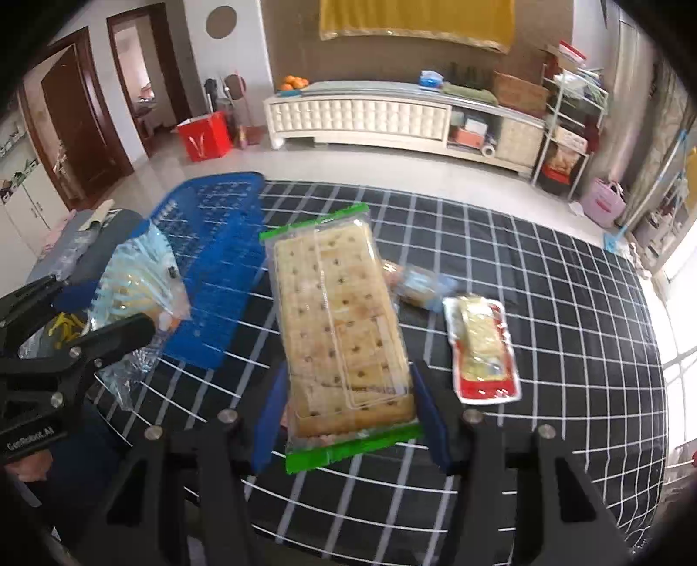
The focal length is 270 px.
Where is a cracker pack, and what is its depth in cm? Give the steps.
Position in the image: (338, 331)
Endpoints: (281, 333), (398, 320)
Size in the image = √((398 − 281)² + (333 − 320)²) = 118 px
Real size ≈ 5.2 cm
Depth = focal length × real size / size in the image = 270 × 5.2 / 118 = 11.9 cm
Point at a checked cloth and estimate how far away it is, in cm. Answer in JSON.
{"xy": [545, 305], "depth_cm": 32.5}
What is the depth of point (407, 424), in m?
0.098
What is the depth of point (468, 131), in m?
1.219
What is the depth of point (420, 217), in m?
0.441
